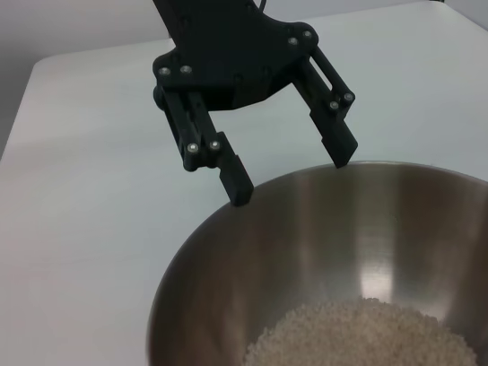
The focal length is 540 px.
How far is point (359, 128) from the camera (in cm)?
55.6
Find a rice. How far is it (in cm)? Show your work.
Position in the image: (359, 335)
Edge pixels: (263, 331), (452, 331)
Apparent size = 452 − 263 = 189 px
Actual size ≈ 11.7 cm
Depth = focal length × actual size / apparent size = 540 × 11.7 / 189 = 33.4 cm
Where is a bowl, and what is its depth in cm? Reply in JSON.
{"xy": [448, 223], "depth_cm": 35.3}
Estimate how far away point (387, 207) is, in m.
0.371
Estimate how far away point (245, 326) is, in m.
0.331
